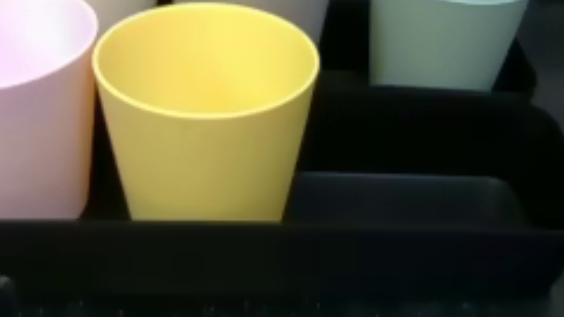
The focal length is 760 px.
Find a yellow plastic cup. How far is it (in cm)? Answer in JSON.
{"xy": [207, 64], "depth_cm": 31.4}
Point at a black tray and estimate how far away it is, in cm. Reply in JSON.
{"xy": [442, 200], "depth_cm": 35.1}
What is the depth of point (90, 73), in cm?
27.6
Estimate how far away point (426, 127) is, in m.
0.351
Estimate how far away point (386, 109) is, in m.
0.345
